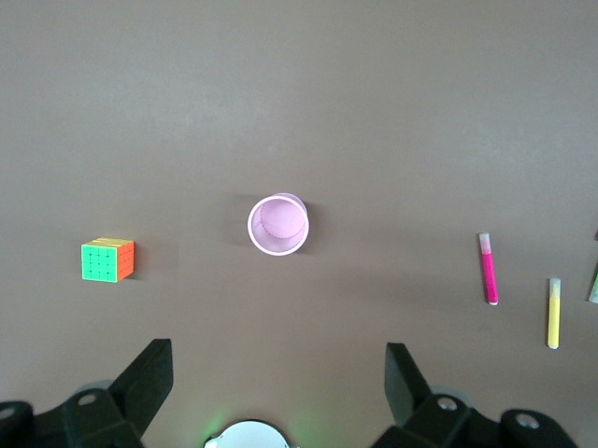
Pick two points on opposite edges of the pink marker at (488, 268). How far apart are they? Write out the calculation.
True size ≈ 13.1 cm
Opposite edges: (483, 233), (494, 305)
Size in the image = √((494 − 483)² + (305 − 233)²) = 73 px
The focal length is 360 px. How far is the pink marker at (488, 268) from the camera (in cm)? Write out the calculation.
Depth = focal length × true size ÷ size in the image = 360 × 13.1 ÷ 73 = 64.6 cm
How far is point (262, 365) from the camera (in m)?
0.687
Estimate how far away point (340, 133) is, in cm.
60.6
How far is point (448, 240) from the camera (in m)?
0.633
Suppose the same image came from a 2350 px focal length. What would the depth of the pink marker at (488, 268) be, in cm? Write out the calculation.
Depth = focal length × true size ÷ size in the image = 2350 × 13.1 ÷ 73 = 421.7 cm
